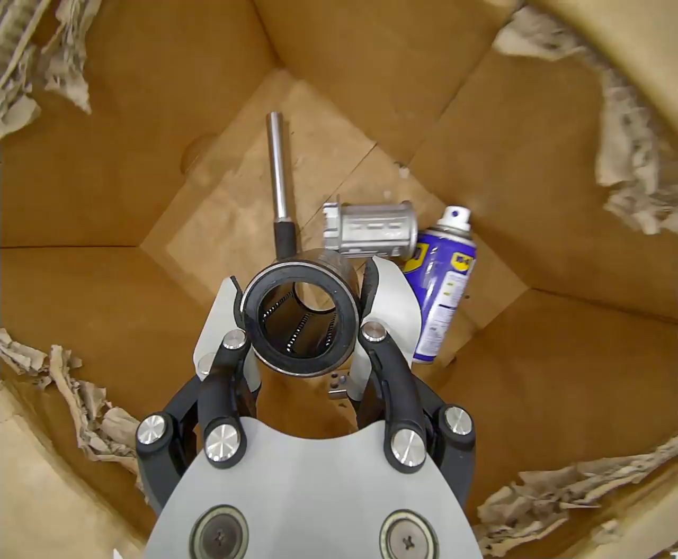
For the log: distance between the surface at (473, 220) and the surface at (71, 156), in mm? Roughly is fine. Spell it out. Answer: two hundred sixty-six millimetres
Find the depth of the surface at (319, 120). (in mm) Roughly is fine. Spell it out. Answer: two hundred seventeen millimetres
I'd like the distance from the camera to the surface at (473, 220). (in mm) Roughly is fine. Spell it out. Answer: one hundred ninety-three millimetres
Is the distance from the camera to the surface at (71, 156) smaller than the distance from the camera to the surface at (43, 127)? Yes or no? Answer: no
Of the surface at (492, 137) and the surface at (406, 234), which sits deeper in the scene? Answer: the surface at (406, 234)
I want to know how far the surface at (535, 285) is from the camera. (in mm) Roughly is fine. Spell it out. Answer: one hundred ninety-nine millimetres
